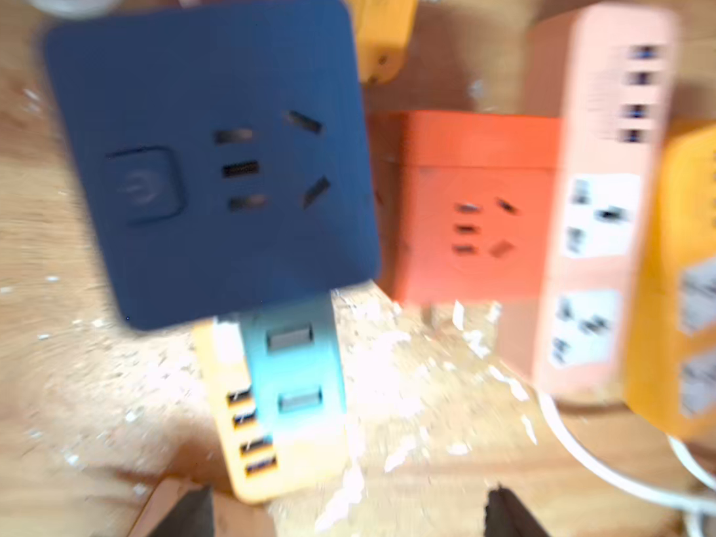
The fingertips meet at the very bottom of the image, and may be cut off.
(1) how far do I still have to push forward to be even with the orange socket strip at (x=464, y=169)
Reply in plain English.
Solution: The orange socket strip at (x=464, y=169) is 8.3 centimeters ahead.
(2) how far is the blue cube socket at (x=211, y=99) away from the gripper tips
Reply in plain English.
Solution: Approximately 8.5 centimeters.
(3) Estimate the left/right move needed to align the gripper with the orange socket strip at (x=464, y=169). Reply in plain English.
Solution: I'd say 4.1 centimeters to the right.
